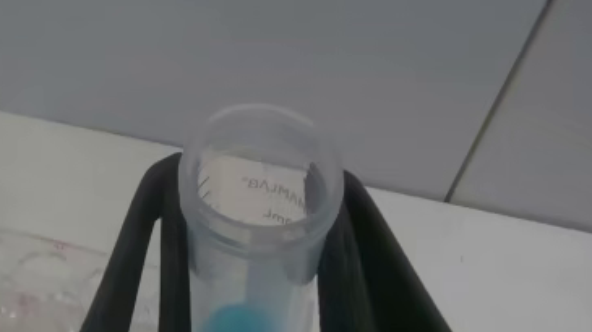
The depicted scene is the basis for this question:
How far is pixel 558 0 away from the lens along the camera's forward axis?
340 mm

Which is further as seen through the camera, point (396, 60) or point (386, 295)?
point (396, 60)

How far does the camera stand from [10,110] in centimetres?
44.1

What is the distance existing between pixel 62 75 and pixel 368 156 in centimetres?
25.7

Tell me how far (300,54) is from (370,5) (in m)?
0.06

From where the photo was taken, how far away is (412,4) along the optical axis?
350mm

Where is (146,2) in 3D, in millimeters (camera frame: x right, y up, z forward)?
(-106, 116, 368)

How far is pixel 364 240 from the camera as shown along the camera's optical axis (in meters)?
0.10

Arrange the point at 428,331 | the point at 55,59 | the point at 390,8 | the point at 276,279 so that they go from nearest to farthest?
the point at 428,331
the point at 276,279
the point at 390,8
the point at 55,59

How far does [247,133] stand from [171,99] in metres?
0.32

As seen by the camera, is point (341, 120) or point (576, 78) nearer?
point (576, 78)

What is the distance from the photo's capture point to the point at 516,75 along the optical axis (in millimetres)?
373

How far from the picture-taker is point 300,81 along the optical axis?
39.5 cm

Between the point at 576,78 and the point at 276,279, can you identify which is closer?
the point at 276,279

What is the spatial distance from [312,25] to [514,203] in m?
0.21

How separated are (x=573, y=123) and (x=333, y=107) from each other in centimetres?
15.8

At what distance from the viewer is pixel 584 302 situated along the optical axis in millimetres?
391

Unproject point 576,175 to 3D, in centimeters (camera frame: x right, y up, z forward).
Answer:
(19.8, -0.8, 41.5)

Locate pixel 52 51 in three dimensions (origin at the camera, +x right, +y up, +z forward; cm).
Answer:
(-19.4, 9.3, 40.2)

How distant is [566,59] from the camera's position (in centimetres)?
36.2

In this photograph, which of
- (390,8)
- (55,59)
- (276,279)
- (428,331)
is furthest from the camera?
(55,59)

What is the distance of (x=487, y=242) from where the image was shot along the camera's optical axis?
0.42 m

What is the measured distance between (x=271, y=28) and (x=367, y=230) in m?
0.29
